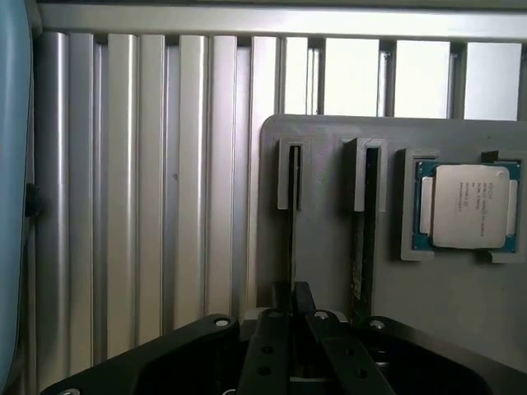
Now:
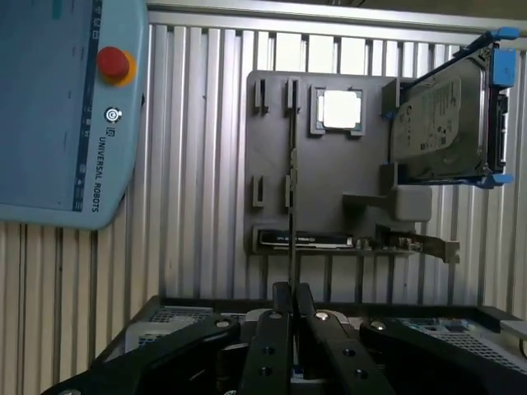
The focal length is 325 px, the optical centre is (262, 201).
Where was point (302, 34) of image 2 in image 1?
[382, 39]
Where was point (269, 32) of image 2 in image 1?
[310, 37]
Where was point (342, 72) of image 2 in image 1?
[465, 118]
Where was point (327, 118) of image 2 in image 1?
[440, 229]
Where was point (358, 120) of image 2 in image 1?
[511, 230]
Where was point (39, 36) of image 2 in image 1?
out of view
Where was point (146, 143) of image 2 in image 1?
[60, 277]
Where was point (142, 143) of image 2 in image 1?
[53, 278]
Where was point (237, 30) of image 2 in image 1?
[241, 37]
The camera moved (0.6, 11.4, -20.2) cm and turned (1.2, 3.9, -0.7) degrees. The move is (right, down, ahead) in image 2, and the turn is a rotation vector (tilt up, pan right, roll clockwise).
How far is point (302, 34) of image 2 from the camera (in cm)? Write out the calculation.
Match in image 1: (382, 39)
Lens distortion: small
Corrected for the turn = (382, 39) rotated by (-1.2, -3.9, 0.7) degrees = (358, 52)
Shift in x = 358 - 302 = 56 px
Pixels from centre = 358 - 262 = 96 px
Depth = (focal length * move right - pixels from centre * move ahead) / shift = (325 * 0.6 - 96 * (-20.2)) / 56 = (195 - (-1939.2)) / 56 = 2134.2 / 56 = 38.1 cm
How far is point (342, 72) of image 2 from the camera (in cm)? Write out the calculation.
Match in image 1: (465, 118)
Lens distortion: small
Corrected for the turn = (465, 118) rotated by (-1.2, -3.9, 0.7) degrees = (435, 131)
Shift in x = 435 - 342 = 93 px
Pixels from centre = 435 - 262 = 173 px
Depth = (focal length * move right - pixels from centre * move ahead) / shift = (325 * 0.6 - 173 * (-20.2)) / 93 = (195 - (-3494.6)) / 93 = 3689.6 / 93 = 39.7 cm
